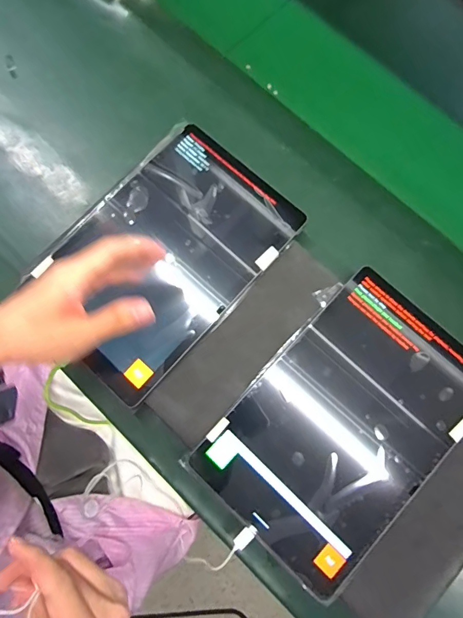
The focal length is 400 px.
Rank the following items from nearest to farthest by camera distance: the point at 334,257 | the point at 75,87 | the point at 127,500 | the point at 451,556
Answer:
1. the point at 451,556
2. the point at 334,257
3. the point at 75,87
4. the point at 127,500

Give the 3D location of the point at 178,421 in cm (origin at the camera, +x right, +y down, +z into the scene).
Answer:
(-5.0, 10.5, 37.0)

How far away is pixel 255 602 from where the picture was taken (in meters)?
1.01

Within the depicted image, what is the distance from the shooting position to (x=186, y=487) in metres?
0.39

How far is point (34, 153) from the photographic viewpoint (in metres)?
0.46

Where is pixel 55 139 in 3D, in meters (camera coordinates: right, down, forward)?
(-0.207, -0.200, 0.467)

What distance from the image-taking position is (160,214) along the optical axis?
0.40 meters

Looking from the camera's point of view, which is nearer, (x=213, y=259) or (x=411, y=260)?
(x=213, y=259)

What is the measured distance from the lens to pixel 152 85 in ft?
1.57

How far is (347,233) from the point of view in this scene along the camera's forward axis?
1.428 ft

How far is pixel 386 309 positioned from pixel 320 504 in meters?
0.19

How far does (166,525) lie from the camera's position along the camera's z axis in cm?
56.3

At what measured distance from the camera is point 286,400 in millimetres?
364

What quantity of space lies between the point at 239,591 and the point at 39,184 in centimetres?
105.8

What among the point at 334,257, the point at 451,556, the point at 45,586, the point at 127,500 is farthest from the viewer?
the point at 127,500

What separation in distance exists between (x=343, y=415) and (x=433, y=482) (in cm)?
10.3

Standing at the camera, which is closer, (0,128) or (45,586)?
(45,586)

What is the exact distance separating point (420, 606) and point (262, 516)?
148 mm

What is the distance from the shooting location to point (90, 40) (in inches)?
19.63

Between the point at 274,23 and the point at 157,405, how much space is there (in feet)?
1.67

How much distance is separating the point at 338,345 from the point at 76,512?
37.2 centimetres

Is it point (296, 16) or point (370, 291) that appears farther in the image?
point (296, 16)

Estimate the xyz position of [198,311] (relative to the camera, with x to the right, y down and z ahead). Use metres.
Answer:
(-0.032, 0.003, 0.380)
